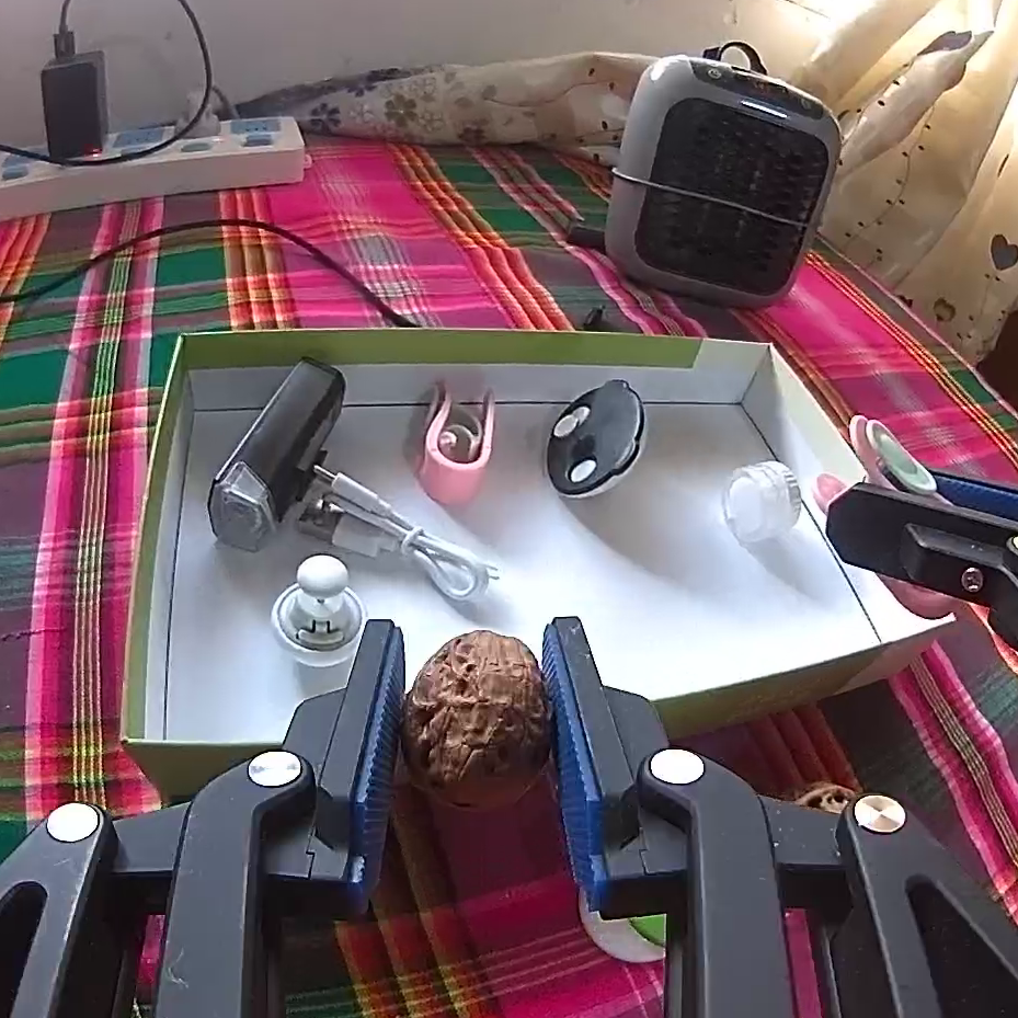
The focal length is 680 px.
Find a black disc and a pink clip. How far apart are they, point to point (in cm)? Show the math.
Black disc: pixel (595, 442), depth ≈ 22.7 cm
Pink clip: pixel (455, 447), depth ≈ 23.2 cm
Offset in the image plane ≈ 4.8 cm
Depth offset = 23.2 - 22.7 = 0.5 cm
Distance = sqrt(offset in the image plane^2 + depth offset^2) = sqrt(4.8^2 + 0.5^2) = 4.8 cm
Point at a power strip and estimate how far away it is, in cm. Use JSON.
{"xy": [121, 173], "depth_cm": 34.8}
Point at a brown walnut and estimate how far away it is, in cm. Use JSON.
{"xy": [471, 727], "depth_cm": 9.7}
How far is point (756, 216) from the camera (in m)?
0.317
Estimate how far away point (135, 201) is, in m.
0.363
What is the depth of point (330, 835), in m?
0.071
